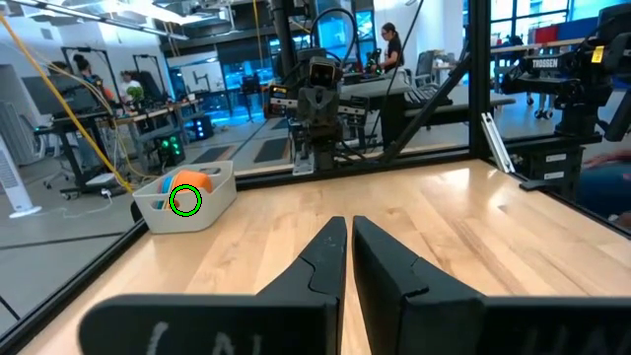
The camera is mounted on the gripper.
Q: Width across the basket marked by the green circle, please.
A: 19.1 centimetres
